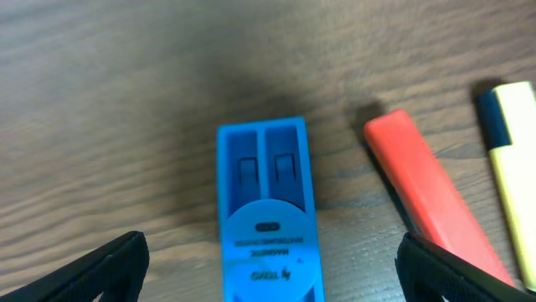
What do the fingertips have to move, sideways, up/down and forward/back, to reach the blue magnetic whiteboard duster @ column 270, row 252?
right by 0.001 meters, then down by 0.034 meters, then forward by 0.031 meters

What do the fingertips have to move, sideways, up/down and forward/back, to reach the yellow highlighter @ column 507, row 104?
right by 0.130 meters, then up by 0.031 meters, then forward by 0.072 meters

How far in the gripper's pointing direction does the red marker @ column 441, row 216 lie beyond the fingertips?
0.027 meters

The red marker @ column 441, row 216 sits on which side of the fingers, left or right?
right

